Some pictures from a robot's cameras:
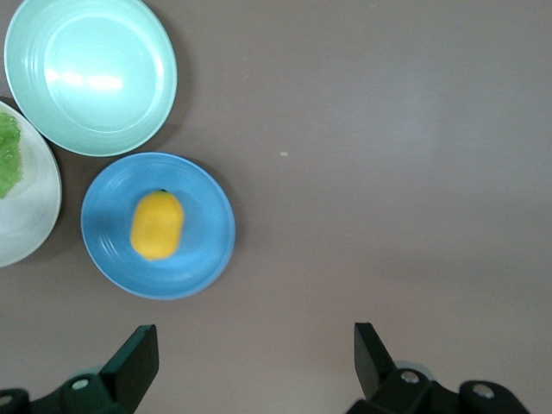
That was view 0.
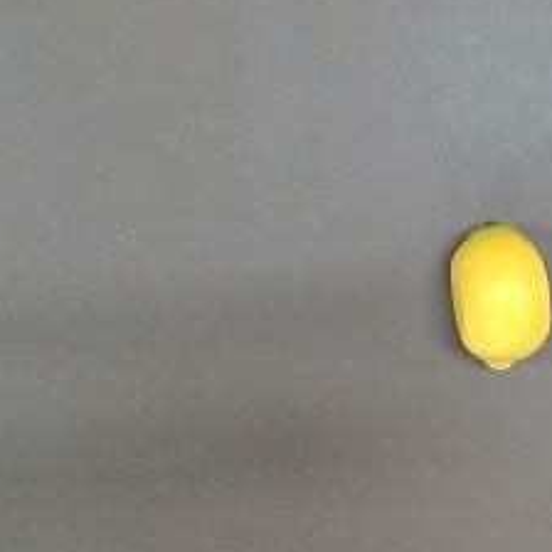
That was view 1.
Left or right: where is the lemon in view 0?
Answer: left
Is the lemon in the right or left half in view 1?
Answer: right
